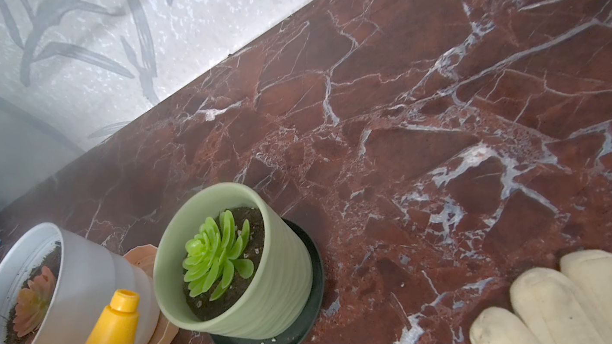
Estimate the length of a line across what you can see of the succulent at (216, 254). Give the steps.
Physical size ~ 5.5 cm
Opposite edges: (213, 219), (221, 296)
Size in pixels = sqrt((221 - 213)**2 + (296 - 219)**2) = 77 px
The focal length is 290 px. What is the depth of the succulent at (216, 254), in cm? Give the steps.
Distance = focal length * physical size / size in pixels = 290 * 5.5 / 77 = 20.7 cm
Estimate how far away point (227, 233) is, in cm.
21.8
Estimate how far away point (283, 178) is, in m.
0.331
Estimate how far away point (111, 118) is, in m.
0.561
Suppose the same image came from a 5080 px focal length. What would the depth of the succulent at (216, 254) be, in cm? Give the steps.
Distance = focal length * physical size / size in pixels = 5080 * 5.5 / 77 = 362.9 cm
